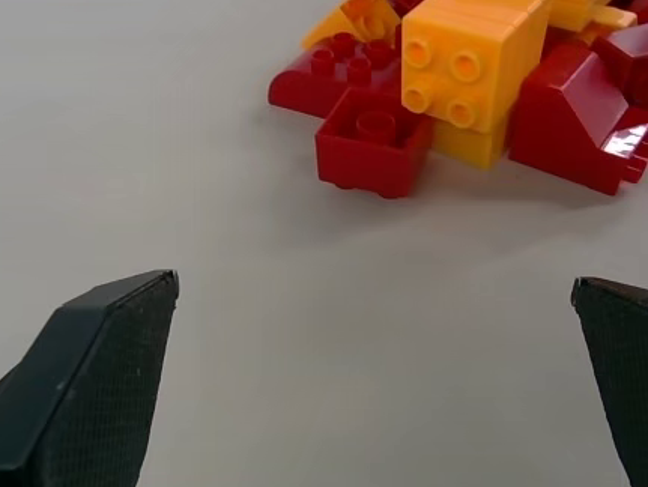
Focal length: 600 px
From the lens, the spot at pixel (370,127) is about 196 mm away.
Given the spot at pixel (618,182) and the spot at pixel (143,295), the farther one from the lens is the spot at pixel (618,182).
In terms of distance to the camera, between the spot at pixel (620,344) and the spot at pixel (478,108) the larger belongs to the spot at pixel (478,108).
